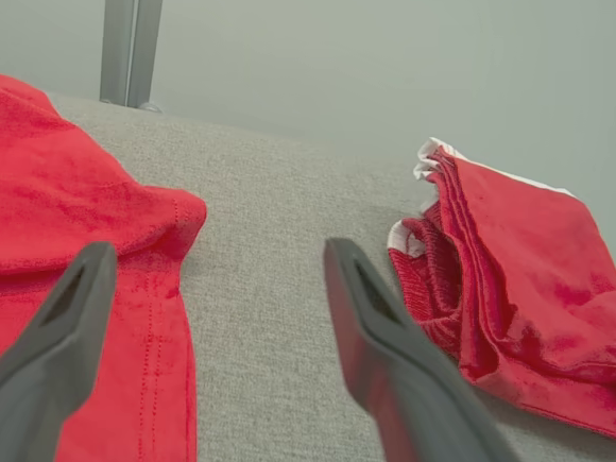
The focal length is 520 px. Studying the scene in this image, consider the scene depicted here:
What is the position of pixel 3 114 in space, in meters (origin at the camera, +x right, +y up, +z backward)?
(-0.154, 0.060, -0.240)

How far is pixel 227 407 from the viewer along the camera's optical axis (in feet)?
0.698

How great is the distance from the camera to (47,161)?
22.7 cm

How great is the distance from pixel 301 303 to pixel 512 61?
1.757ft

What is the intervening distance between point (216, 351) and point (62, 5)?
54.5 centimetres

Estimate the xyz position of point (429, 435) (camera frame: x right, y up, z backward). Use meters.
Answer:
(0.015, -0.027, -0.074)

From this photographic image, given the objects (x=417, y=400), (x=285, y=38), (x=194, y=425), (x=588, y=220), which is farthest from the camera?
(x=285, y=38)

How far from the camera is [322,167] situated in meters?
0.417

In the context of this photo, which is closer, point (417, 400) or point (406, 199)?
point (417, 400)

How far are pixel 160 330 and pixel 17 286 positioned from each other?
6.5 centimetres

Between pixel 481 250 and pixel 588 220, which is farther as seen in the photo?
pixel 588 220

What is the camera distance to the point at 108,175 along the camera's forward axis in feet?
0.754

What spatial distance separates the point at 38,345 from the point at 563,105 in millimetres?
764

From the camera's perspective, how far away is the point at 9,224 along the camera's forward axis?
20.8 centimetres

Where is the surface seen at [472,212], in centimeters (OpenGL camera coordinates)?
(8.1, 0.9, -28.7)

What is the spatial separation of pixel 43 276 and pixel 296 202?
0.600ft

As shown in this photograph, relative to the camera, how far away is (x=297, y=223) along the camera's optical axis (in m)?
0.331

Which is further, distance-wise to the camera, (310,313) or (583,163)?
(583,163)

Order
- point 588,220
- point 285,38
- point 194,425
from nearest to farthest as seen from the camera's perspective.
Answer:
point 194,425, point 588,220, point 285,38

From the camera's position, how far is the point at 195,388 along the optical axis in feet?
0.694

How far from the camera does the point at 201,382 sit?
0.216 metres

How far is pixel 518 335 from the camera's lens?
24.6cm

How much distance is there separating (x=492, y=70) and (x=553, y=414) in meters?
0.526
